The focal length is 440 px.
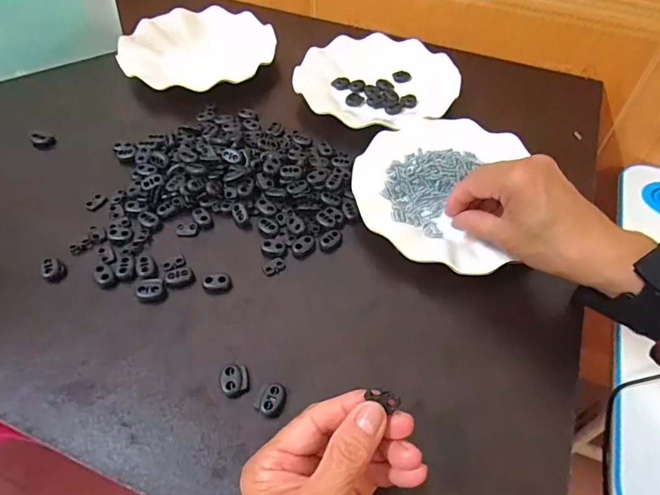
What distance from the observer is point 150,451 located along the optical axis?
280 millimetres

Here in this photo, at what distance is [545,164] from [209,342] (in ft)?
0.876

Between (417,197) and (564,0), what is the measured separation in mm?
335

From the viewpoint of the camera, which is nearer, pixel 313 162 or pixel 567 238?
pixel 567 238

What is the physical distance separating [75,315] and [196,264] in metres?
0.095

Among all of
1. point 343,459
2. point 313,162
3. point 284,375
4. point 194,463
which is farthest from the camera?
point 313,162

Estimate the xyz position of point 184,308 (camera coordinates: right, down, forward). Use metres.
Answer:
(-0.112, 0.047, 0.346)

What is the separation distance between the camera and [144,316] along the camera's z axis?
34.2cm

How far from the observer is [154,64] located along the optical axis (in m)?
0.542

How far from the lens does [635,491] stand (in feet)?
1.186

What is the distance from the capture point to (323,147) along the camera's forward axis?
454 millimetres

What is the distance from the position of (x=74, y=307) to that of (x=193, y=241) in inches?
3.98

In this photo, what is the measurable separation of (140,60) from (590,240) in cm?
52.9

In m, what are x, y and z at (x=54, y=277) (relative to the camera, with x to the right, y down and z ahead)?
(-0.217, 0.024, 0.359)

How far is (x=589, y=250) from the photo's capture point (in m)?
0.270

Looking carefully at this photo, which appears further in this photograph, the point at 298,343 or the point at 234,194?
the point at 234,194

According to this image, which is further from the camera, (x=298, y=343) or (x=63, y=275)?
(x=63, y=275)

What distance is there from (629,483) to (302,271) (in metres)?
0.337

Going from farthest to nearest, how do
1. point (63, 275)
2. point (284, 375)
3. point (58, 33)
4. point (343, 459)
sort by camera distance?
point (58, 33)
point (63, 275)
point (284, 375)
point (343, 459)

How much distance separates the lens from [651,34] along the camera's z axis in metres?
0.497

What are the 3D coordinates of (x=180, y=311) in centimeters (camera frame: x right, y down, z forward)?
(-11.4, 4.9, 34.5)

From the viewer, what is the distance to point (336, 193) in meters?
0.411

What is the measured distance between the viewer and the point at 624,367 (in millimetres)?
404
